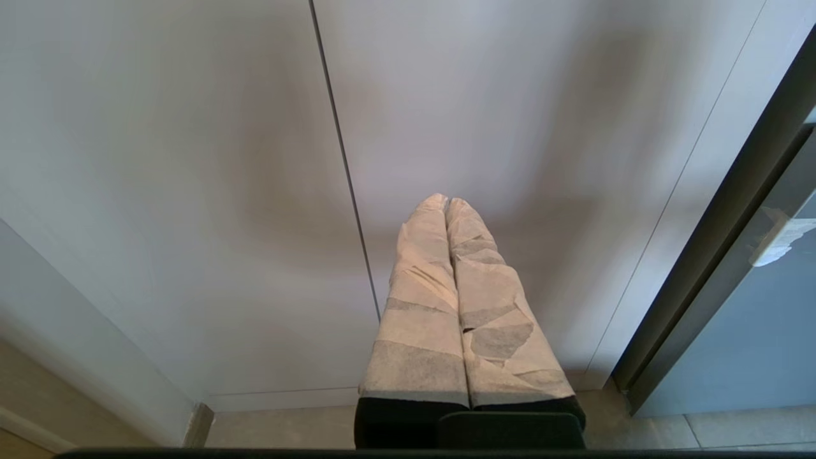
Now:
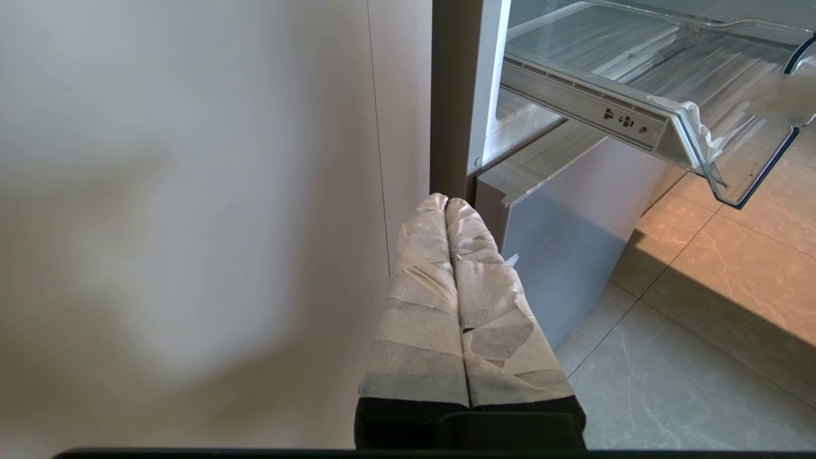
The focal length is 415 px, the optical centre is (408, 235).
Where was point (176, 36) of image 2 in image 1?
out of view
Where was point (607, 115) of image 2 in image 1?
out of view
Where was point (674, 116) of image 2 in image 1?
out of view
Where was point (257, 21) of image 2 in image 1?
out of view
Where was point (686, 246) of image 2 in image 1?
out of view
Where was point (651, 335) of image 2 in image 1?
out of view
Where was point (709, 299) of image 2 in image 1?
out of view
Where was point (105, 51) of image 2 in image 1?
out of view
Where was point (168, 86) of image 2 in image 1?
out of view
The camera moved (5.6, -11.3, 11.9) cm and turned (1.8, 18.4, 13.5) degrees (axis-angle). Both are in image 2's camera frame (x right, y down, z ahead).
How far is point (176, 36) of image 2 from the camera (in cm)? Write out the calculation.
Same point in image 1: out of view, so can't triangulate
Estimated depth ≈ 21.3 cm
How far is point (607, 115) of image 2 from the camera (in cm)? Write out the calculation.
Same point in image 1: out of view, so can't triangulate
Estimated depth ≈ 38.2 cm
